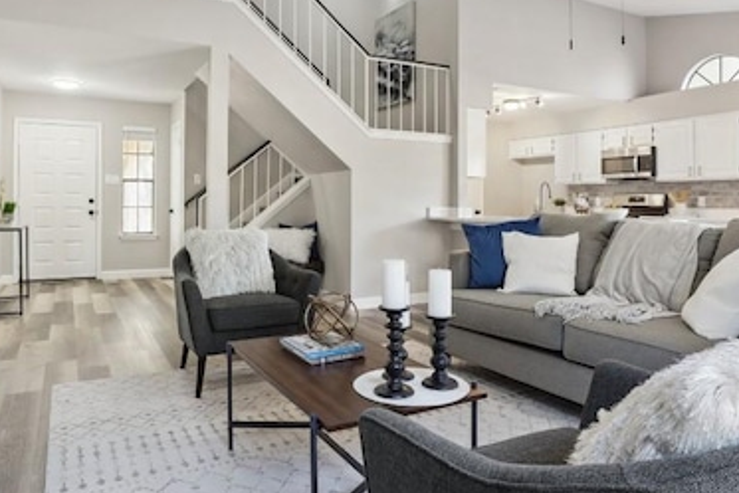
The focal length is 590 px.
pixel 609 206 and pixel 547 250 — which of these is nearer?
pixel 547 250

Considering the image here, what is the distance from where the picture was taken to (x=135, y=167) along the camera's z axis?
25.9 feet

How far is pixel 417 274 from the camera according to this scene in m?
6.15

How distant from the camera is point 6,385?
3457 mm

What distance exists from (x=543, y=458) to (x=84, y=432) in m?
2.25

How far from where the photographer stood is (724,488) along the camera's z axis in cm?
80

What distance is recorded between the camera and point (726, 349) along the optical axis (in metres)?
1.09

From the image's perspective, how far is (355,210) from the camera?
19.2 feet

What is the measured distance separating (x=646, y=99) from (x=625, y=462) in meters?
6.98

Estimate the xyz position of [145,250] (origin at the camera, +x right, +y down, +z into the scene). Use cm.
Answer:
(-308, 4, 799)

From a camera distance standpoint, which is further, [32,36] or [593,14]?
[593,14]

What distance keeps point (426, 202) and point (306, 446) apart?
3.87m

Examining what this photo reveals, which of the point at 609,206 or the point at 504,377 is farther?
the point at 609,206

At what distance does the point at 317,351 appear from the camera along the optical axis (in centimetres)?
244

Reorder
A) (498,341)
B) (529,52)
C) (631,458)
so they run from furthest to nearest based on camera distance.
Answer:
1. (529,52)
2. (498,341)
3. (631,458)

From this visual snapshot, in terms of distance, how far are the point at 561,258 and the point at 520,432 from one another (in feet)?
4.00

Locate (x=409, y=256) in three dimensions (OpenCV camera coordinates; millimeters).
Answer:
(410, 87, 6167)

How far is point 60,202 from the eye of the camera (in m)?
7.47

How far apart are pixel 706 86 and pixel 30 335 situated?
7.20 meters

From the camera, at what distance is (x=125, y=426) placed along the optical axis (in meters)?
2.90

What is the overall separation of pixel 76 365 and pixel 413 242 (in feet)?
11.2

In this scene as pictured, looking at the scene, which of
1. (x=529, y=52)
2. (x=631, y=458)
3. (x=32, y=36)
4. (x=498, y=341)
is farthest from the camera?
(x=529, y=52)

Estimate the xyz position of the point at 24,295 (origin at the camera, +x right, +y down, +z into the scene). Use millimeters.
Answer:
(-3666, 511, 6203)
